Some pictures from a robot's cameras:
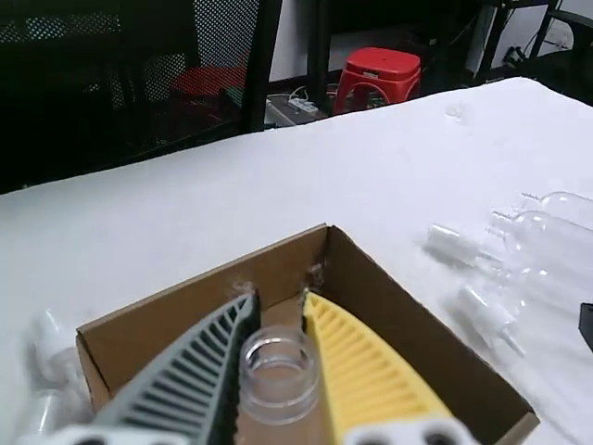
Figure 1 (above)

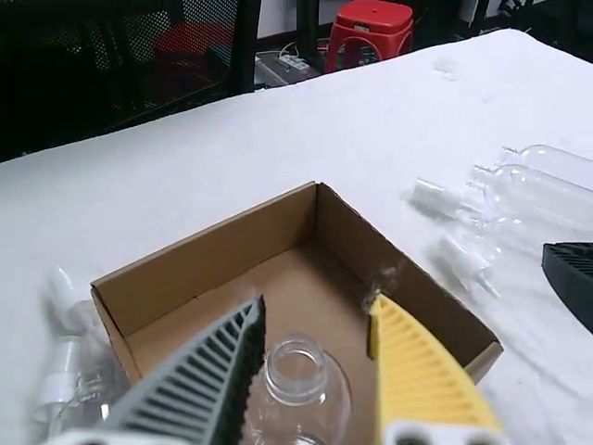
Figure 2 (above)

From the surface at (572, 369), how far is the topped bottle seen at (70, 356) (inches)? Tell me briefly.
Around 11.8 inches, point to point.

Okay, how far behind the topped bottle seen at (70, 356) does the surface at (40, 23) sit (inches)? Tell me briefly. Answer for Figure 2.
About 9.0 inches.

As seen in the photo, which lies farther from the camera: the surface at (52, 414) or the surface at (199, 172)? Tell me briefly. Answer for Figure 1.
Probably the surface at (199, 172).

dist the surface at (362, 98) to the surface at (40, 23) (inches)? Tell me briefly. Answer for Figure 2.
About 15.2 inches.

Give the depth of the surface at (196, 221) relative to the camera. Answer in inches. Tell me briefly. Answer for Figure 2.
It's about 13.3 inches away.

